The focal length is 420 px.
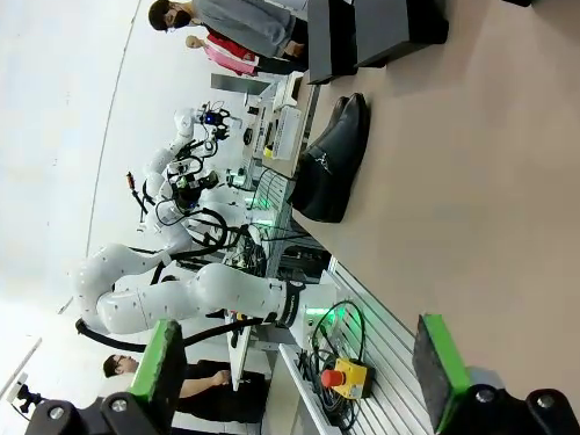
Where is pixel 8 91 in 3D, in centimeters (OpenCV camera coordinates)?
(-317.5, -141.9, 385.3)

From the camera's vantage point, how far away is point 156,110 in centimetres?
441.2

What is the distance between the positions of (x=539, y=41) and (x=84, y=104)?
15.379 feet

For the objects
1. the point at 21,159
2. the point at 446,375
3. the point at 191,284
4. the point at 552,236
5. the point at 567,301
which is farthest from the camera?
the point at 21,159

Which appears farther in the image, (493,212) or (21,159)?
(21,159)

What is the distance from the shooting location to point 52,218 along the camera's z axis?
4.24 m

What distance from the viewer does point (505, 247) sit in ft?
1.26

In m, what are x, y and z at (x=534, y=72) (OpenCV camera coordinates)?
(0.256, -0.150, 0.370)

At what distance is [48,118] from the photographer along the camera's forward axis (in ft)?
13.30

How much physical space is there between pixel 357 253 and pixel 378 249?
0.08m

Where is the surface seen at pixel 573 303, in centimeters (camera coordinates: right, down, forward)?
(23.0, 7.0, 28.3)

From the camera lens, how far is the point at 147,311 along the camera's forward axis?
100.9cm

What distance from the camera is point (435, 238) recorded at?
51.3cm

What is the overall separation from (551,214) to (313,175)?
0.55m

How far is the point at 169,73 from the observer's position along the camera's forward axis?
4395 millimetres

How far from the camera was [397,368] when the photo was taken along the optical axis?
0.77 m

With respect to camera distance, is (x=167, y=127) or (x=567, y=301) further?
(x=167, y=127)

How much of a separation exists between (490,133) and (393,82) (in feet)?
1.09

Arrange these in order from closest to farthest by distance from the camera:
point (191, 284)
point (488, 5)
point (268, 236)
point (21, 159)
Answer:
point (488, 5)
point (191, 284)
point (268, 236)
point (21, 159)

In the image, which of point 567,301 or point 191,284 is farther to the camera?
point 191,284

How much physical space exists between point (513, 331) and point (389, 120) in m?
0.47

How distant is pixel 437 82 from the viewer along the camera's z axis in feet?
1.87

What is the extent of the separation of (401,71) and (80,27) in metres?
4.57
